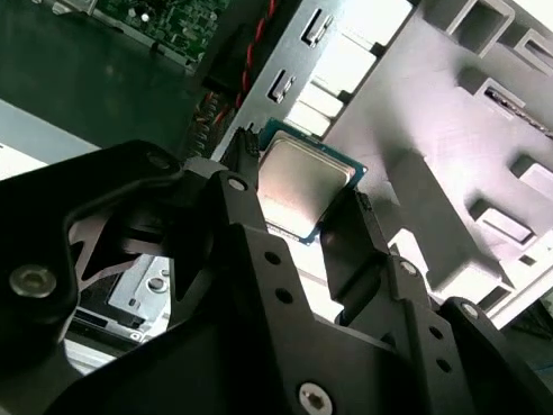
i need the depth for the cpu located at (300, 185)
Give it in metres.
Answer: 0.151m or so.
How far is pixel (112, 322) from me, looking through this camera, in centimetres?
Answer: Somewhere near 22.0cm.
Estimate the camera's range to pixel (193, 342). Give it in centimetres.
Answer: That's 7.1cm.
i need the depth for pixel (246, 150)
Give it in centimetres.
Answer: Maybe 13.7cm.
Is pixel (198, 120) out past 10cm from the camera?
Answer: yep
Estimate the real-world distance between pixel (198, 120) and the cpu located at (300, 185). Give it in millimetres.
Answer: About 117mm.
